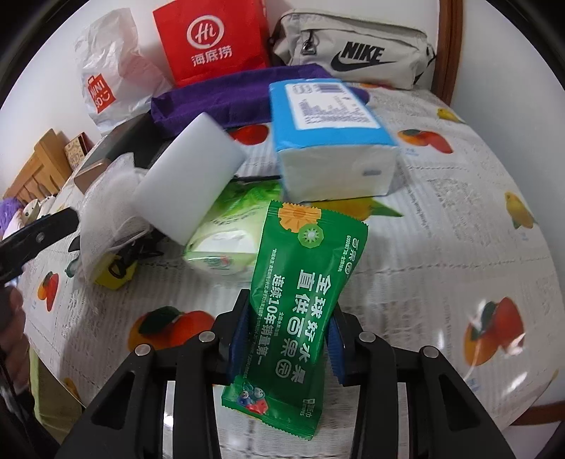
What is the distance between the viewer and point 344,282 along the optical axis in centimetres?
9.8

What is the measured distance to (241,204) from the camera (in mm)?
145

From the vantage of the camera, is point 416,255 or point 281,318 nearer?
point 281,318

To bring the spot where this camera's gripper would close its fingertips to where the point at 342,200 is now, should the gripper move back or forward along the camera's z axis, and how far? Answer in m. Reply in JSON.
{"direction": "forward", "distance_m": 0.044}

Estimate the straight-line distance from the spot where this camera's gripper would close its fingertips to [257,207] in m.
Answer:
0.063

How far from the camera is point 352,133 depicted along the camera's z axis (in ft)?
0.435

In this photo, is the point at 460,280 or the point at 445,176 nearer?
the point at 460,280

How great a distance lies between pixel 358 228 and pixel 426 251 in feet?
0.251

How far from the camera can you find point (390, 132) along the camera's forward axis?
0.232m

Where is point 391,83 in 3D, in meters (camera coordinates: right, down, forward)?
(0.228, -0.342, 0.342)

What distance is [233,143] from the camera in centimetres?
13.9

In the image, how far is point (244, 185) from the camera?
15.6cm

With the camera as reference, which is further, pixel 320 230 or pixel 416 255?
pixel 416 255

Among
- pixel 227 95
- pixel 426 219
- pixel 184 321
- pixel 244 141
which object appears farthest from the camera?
pixel 227 95

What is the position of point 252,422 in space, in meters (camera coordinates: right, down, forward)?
(-0.020, 0.104, 0.090)

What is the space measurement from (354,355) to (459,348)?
100 mm

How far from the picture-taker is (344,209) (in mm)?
167

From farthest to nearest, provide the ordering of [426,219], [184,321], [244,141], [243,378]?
[244,141] → [426,219] → [184,321] → [243,378]

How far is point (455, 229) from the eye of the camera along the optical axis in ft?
0.477

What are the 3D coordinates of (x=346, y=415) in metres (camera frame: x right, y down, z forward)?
(0.033, 0.097, 0.089)

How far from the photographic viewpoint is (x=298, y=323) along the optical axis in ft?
0.302

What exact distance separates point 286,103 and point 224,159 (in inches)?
3.31

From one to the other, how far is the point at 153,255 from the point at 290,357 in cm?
13.7

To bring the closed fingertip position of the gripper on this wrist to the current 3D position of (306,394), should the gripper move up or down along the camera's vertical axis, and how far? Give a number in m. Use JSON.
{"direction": "down", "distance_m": 0.032}

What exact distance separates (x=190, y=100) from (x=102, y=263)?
40.3 cm

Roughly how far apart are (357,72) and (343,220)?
421 millimetres

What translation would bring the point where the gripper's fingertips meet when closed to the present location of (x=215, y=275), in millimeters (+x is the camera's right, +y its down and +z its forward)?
(-46, -14, 1)
